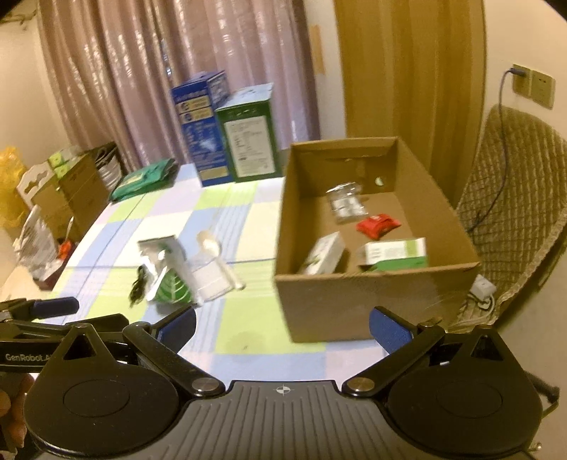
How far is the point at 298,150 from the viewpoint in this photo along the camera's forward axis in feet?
1.594

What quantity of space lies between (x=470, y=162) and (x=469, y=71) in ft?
1.120

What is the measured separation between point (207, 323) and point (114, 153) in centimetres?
161.7

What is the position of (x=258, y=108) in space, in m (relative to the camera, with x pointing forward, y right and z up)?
(0.529, -0.051, 0.299)

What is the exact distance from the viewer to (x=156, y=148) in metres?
1.578

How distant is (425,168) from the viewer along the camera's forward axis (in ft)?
2.605

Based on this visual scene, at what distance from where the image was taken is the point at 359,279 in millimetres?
231

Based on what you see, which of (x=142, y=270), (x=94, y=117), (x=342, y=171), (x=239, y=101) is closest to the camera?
(x=142, y=270)

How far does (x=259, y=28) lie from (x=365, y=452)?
1.614m

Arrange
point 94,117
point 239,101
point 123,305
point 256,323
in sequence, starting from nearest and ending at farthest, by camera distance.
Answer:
point 256,323, point 123,305, point 239,101, point 94,117

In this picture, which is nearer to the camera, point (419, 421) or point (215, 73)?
point (419, 421)

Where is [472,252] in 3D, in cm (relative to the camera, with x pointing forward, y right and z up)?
(22.3, 19.7, -0.8)

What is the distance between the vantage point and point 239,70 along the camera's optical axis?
126.0cm

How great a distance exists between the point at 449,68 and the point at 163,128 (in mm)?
1581

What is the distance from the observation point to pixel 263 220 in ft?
1.739

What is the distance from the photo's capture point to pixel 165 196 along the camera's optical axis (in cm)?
68.5

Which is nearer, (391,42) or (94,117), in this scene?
(391,42)

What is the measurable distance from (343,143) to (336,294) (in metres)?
0.329

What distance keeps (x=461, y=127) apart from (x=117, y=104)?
1861 millimetres

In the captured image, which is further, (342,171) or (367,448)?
(342,171)

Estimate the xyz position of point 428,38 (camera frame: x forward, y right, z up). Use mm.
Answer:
(499, 420, 593)

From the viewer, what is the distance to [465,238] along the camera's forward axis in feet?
0.787

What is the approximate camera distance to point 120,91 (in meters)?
1.257
